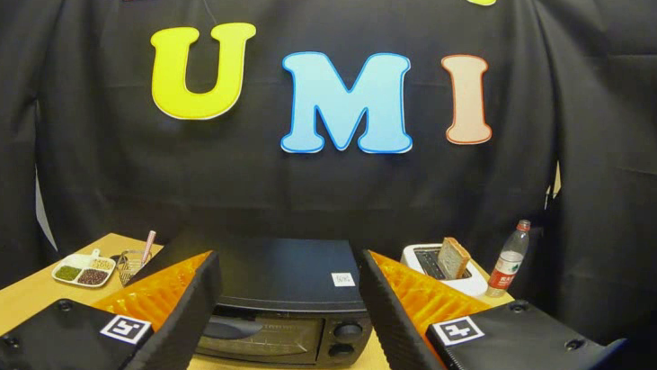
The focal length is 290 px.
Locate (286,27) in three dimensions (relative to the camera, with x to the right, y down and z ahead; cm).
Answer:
(-10.4, -46.7, 64.4)

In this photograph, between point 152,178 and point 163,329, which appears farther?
point 152,178

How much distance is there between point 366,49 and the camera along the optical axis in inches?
26.69

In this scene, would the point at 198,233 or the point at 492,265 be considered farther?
the point at 492,265

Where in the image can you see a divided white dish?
(84,270)

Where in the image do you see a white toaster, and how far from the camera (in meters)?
(435,264), 0.512 meters

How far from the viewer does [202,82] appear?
660mm

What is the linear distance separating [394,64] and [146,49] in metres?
0.70

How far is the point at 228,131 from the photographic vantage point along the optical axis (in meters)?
0.70

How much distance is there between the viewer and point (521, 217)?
82.6 cm

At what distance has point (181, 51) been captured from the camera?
2.056 ft

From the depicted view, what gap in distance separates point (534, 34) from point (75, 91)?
1.58 m

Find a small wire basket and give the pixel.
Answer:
(130, 264)

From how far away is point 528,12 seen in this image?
0.66 metres

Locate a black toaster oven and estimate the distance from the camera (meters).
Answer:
(280, 311), 0.321 meters

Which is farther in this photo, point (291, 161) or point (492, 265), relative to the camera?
point (492, 265)

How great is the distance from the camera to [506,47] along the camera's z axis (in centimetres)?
70.5

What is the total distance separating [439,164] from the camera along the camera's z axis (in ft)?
2.54

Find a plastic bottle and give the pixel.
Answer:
[509,258]

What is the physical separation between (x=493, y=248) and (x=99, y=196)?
4.273ft

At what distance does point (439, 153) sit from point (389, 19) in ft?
1.48

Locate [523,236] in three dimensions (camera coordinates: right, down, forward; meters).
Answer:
(0.447, 0.159, 0.542)
